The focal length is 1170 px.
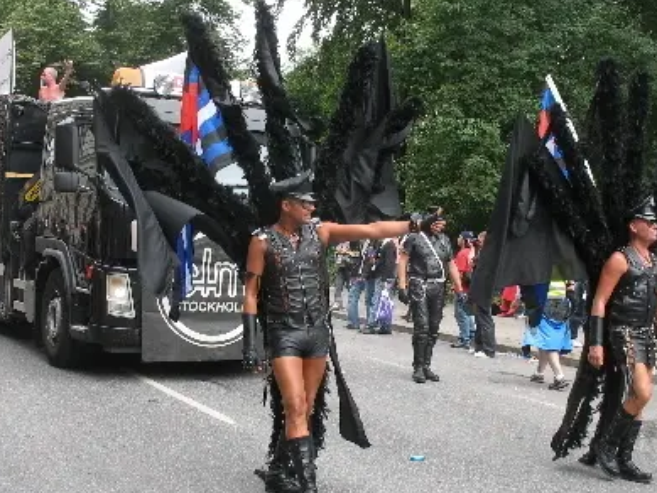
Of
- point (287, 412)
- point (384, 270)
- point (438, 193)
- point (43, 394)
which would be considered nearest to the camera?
point (287, 412)

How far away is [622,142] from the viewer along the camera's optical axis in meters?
7.89

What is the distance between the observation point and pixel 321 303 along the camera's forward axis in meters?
7.02

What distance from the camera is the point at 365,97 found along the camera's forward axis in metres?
7.53

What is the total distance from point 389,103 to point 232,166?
182 centimetres

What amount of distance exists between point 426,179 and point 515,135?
1897 centimetres

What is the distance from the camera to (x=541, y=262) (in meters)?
8.08

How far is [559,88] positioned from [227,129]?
2005cm

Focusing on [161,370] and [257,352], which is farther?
[161,370]

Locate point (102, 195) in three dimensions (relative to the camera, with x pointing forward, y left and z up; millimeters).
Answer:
(11955, 2289, 519)

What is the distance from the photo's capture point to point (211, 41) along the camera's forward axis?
25.5ft

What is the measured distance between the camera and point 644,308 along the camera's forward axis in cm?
788

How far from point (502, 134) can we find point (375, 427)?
1751cm

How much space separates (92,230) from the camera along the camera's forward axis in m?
12.3

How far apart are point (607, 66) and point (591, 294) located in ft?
5.13

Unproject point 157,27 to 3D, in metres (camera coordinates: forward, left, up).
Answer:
(54.36, 7.81, 10.01)

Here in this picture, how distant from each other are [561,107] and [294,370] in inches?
113

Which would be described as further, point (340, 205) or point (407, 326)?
point (407, 326)

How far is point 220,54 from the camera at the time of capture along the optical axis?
25.7 feet

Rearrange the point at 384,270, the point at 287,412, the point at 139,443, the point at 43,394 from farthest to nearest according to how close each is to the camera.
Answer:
the point at 384,270
the point at 43,394
the point at 139,443
the point at 287,412

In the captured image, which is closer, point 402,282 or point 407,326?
point 402,282

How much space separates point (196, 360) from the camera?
1227 centimetres

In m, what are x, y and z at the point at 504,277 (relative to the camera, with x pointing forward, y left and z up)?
(8.01, -1.21, -0.21)
